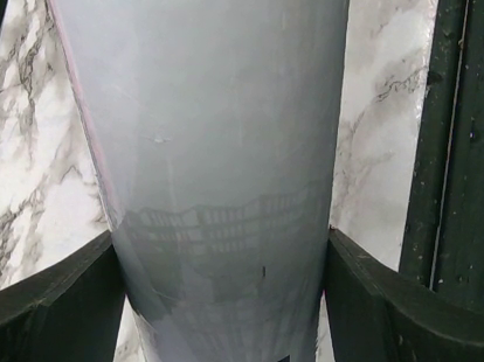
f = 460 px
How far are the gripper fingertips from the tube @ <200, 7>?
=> 8.5cm
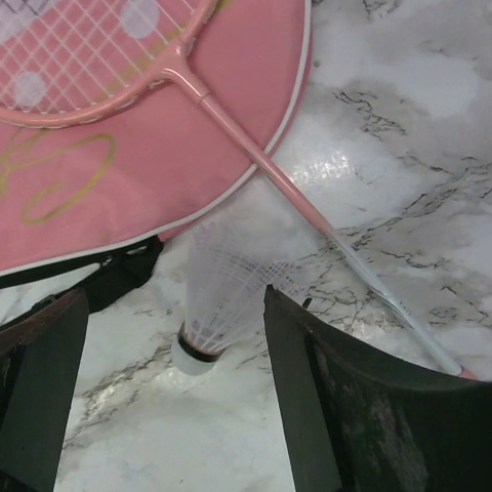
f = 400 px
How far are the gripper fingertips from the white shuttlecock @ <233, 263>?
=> 8.4cm
